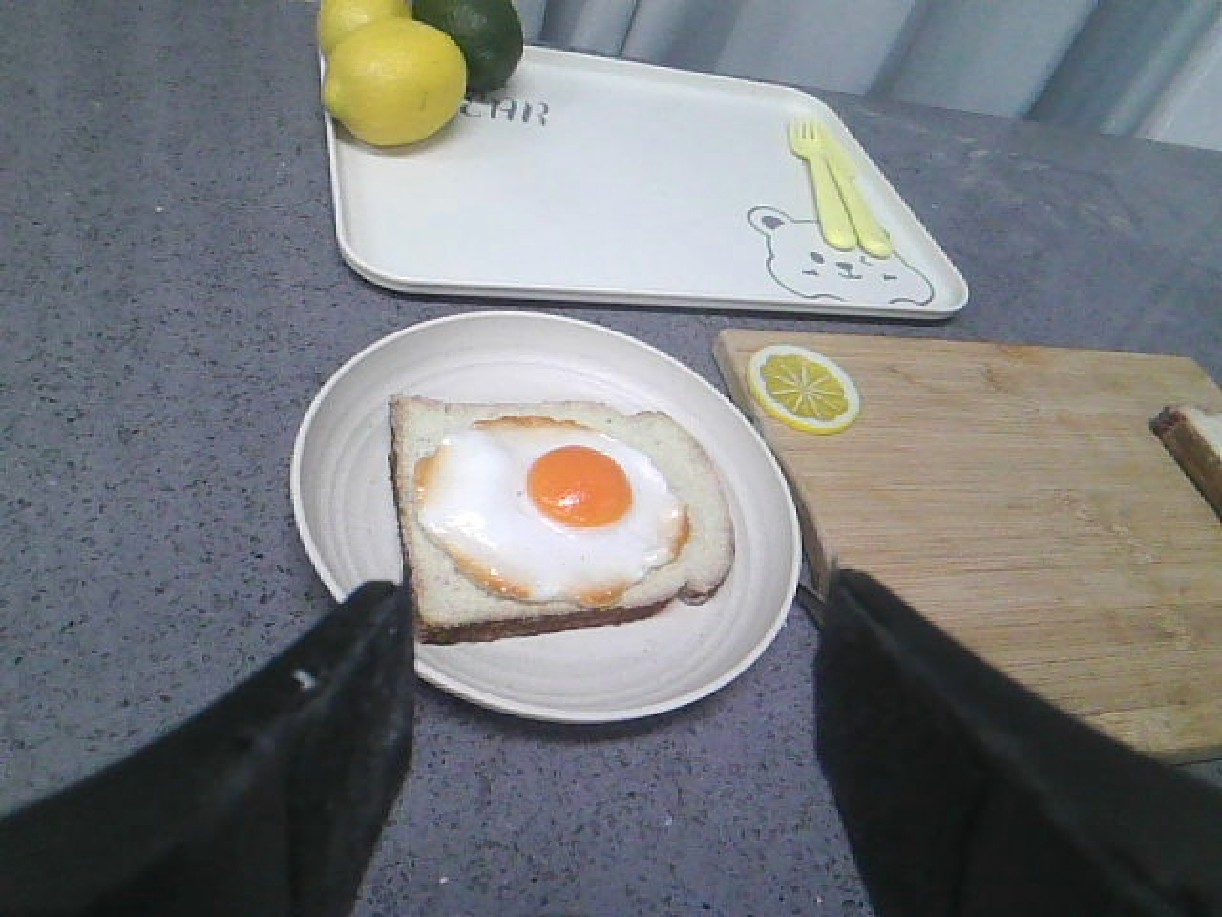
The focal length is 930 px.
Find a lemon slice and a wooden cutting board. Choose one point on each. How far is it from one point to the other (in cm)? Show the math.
Lemon slice: at (795, 383), depth ~ 45.6 cm
Wooden cutting board: at (1003, 486), depth ~ 44.8 cm
Offset in the image plane ~ 10.9 cm
Depth offset = 45.6 - 44.8 = 0.8 cm
Straight-line distance = sqrt(offset in the image plane**2 + depth offset**2) = sqrt(10.9**2 + 0.8**2) = 10.9 cm
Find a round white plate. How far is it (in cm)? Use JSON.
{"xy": [646, 667], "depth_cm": 33.6}
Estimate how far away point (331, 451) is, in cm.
35.7
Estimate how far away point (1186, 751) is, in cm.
36.9
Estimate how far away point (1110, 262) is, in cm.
67.8
